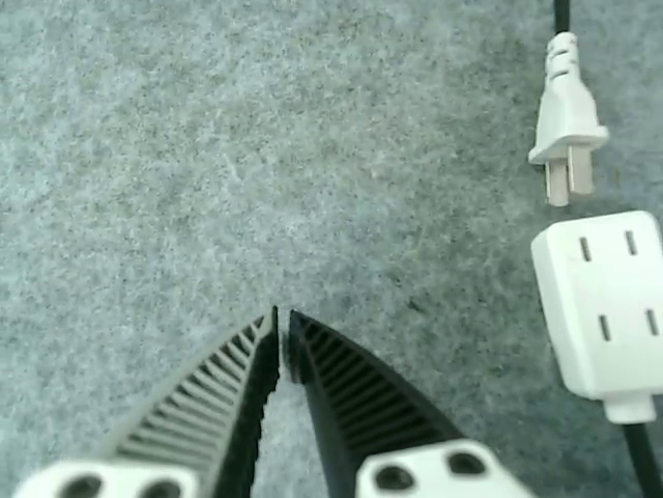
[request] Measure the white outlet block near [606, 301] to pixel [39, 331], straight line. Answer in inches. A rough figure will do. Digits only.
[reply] 7
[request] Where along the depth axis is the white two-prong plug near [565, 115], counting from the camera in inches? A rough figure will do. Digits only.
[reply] 5
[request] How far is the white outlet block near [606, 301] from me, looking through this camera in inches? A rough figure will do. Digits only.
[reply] 5
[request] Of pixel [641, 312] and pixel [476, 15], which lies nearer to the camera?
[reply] pixel [641, 312]
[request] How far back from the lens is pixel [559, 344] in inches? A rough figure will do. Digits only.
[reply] 5
